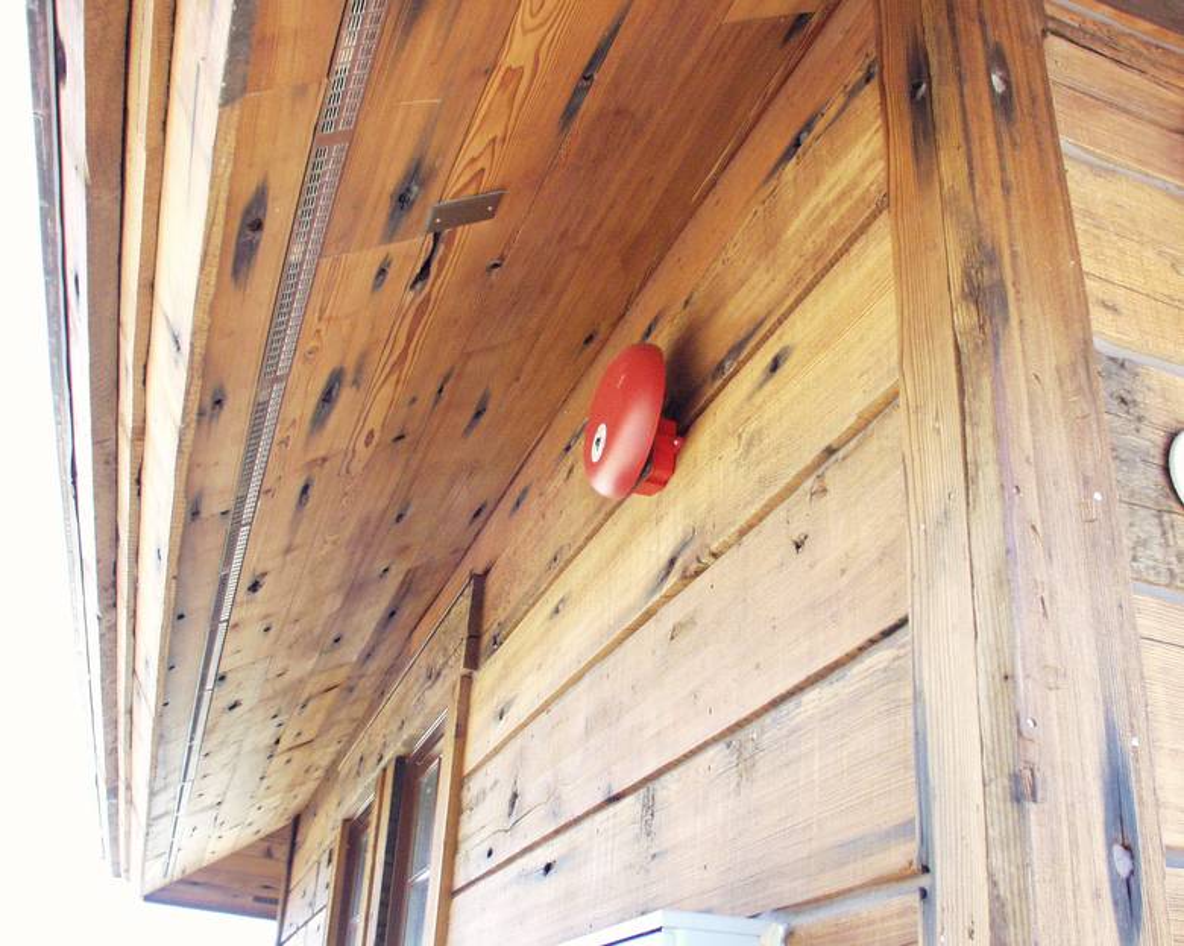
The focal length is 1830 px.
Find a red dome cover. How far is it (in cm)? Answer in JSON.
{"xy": [624, 419], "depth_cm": 234.1}
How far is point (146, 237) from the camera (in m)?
2.33
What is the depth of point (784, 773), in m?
1.93
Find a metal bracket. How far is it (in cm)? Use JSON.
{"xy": [463, 210], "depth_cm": 237.9}
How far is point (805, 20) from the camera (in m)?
2.19
